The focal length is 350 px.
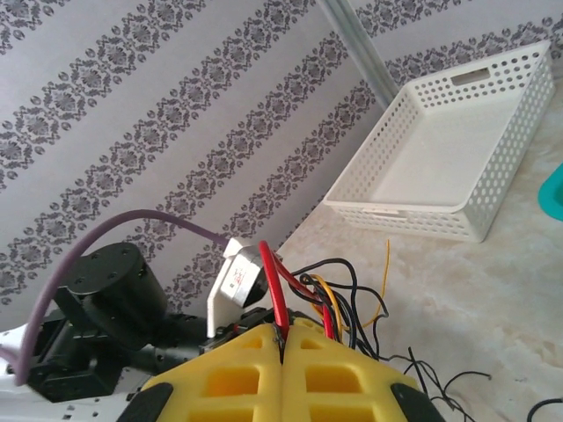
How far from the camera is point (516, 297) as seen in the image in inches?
14.66

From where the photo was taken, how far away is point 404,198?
59.8 cm

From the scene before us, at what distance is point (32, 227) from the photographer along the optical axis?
601 millimetres

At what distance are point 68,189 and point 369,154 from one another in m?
0.552

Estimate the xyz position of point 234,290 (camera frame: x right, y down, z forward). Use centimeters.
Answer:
(-3.6, 5.7, 26.2)

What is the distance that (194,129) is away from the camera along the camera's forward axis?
2.255ft

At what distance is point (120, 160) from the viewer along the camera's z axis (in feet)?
2.100

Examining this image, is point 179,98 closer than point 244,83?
Yes

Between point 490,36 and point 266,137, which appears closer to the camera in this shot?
point 490,36

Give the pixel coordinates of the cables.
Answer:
(321, 286)

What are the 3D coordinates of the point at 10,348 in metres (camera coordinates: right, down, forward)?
(-0.249, 0.123, 0.315)

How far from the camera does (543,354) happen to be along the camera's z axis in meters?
0.323

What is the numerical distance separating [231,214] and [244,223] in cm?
3.7

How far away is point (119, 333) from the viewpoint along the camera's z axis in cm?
26.3

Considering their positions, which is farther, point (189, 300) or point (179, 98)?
point (189, 300)

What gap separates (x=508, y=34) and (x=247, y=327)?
623 mm

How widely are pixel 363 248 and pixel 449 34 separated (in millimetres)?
430

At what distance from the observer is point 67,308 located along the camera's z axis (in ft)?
0.869
